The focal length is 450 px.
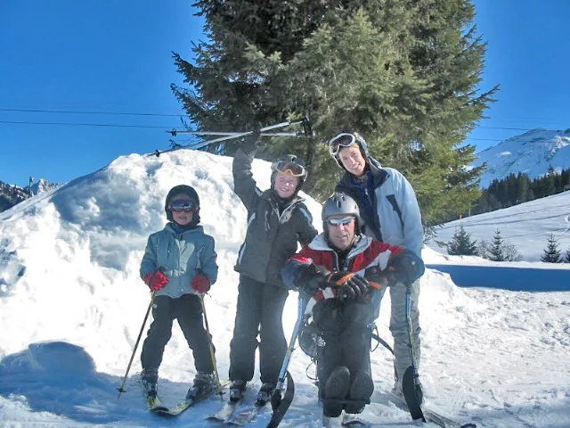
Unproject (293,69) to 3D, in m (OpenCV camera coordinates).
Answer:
(0.16, -2.68, 8.38)

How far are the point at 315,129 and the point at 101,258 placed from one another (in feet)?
17.7

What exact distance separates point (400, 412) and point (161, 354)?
1.98 metres

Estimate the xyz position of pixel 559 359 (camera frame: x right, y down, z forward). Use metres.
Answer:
(3.18, 1.68, 5.20)

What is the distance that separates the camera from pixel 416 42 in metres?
11.1

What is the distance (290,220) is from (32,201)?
4430 millimetres

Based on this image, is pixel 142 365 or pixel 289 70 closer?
pixel 142 365

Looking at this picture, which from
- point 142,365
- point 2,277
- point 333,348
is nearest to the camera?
point 333,348

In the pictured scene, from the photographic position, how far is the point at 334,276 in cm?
324

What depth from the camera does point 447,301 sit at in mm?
8305

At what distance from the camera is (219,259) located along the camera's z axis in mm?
6184

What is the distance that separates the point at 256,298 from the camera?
148 inches

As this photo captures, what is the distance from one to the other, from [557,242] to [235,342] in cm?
5678

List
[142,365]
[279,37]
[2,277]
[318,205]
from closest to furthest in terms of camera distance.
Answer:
[142,365], [2,277], [318,205], [279,37]

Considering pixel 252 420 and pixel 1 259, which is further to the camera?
pixel 1 259

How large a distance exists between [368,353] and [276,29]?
779 centimetres

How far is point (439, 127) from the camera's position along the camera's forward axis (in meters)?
10.5

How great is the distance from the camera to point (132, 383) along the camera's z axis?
3984mm

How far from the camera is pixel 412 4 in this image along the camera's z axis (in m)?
11.2

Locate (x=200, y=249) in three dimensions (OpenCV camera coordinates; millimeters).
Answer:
(-756, 316, 4039)

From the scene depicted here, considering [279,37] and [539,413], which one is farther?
[279,37]

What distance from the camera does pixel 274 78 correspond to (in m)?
8.62

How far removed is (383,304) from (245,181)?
3.95 m
